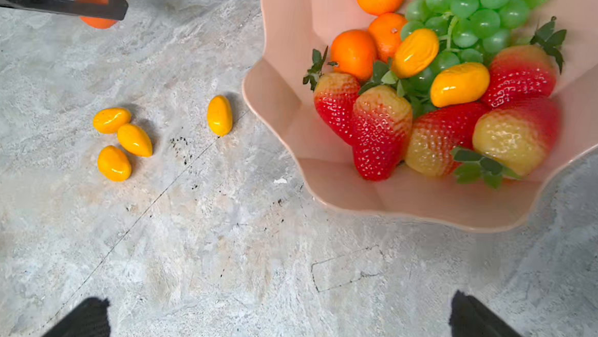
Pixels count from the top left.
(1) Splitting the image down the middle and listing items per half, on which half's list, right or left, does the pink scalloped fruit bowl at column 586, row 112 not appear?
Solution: left
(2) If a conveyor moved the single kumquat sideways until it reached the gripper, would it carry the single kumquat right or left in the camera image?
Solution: right
